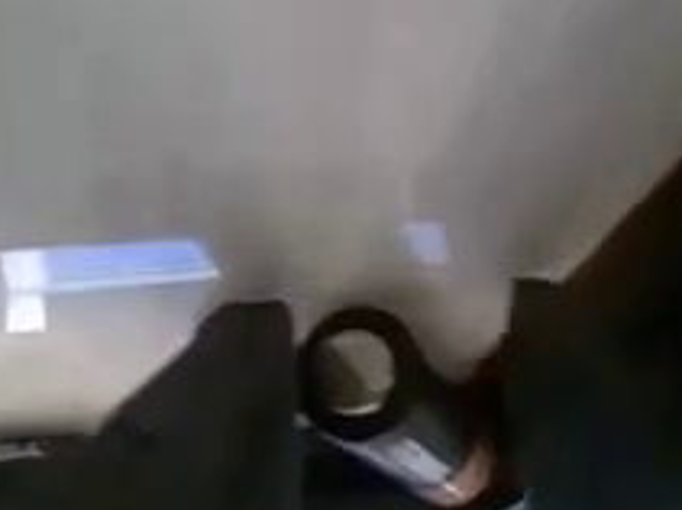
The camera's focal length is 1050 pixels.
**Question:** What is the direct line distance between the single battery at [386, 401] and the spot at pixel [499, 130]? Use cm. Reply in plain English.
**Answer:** 3.8 cm or so.

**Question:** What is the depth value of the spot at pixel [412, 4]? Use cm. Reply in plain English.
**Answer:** The camera is 7.0 cm from the spot at pixel [412, 4].

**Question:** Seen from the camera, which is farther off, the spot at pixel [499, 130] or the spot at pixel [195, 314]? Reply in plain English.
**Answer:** The spot at pixel [195, 314] is further away.

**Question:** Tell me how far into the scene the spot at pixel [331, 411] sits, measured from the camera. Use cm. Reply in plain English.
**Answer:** The depth is 11.4 cm.

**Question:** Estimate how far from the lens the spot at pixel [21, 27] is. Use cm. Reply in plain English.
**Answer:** Close to 6.4 cm.

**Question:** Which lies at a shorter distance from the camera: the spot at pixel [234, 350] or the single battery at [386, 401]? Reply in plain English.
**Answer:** The spot at pixel [234, 350], by the look of it.

